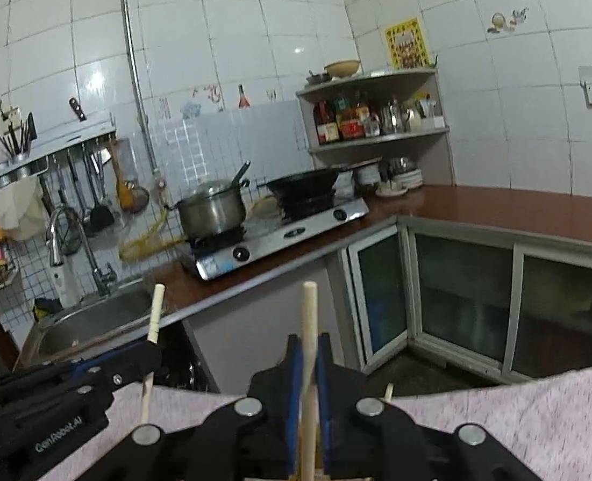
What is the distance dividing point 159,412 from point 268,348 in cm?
69.0

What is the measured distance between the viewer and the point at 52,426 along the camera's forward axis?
0.268ft

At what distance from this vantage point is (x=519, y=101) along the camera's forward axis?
1.161 metres

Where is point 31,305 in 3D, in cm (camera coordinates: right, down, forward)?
(-116.9, 26.8, 109.1)

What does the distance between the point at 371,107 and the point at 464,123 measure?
20.25 inches

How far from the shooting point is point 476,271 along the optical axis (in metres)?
1.110

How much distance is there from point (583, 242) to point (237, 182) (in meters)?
1.089

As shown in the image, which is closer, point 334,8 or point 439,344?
point 439,344

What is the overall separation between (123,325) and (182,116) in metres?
0.967

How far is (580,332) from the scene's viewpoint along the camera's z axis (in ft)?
2.511

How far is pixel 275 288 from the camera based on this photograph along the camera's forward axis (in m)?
1.144

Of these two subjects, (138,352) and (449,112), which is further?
(449,112)

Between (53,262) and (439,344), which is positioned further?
(439,344)

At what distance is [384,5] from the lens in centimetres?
152.9

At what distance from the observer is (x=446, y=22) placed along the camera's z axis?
1.286 meters

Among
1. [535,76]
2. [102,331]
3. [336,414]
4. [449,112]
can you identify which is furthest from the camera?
[449,112]

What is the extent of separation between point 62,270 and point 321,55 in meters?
1.735

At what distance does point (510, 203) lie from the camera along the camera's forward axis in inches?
45.41

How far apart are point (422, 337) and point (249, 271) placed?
911mm

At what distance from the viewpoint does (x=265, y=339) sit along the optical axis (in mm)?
1148

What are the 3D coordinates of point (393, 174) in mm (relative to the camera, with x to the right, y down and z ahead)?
(545, -371, 1777)

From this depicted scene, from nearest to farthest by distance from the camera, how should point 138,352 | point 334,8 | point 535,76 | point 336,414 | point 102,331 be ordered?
1. point 336,414
2. point 138,352
3. point 102,331
4. point 535,76
5. point 334,8

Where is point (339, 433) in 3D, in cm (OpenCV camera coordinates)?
(1.1, 4.8, 7.1)
